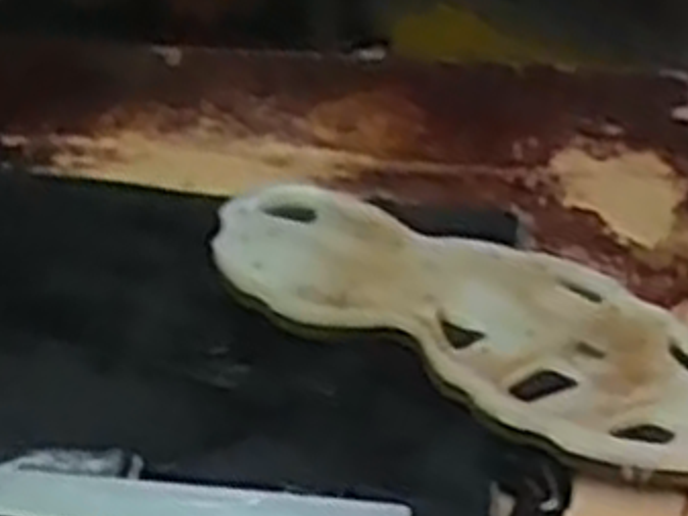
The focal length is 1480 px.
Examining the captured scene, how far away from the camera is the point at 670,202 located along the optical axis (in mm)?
775

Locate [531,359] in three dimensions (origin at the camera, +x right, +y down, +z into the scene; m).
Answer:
(0.081, 0.045, 0.646)

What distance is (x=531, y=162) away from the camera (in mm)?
801

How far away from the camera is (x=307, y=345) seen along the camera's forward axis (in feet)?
2.199

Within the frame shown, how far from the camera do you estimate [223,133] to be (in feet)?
2.708

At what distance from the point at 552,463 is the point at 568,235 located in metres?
0.171

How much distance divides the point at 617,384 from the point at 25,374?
0.870 feet

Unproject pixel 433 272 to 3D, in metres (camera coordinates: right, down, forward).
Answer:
(0.041, 0.007, 0.685)

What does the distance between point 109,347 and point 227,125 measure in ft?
0.628

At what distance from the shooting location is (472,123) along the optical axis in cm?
81.8

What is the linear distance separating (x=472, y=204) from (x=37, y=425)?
0.843 feet

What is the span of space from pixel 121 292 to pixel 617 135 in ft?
0.940

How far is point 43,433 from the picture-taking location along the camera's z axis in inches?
25.27

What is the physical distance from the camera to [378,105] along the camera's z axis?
0.831 metres

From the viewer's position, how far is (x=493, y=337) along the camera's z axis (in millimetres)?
655

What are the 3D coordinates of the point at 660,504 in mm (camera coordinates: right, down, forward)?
(131, 103, 618)

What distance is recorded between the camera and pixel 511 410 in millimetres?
628

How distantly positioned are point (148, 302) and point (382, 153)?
17.1 centimetres
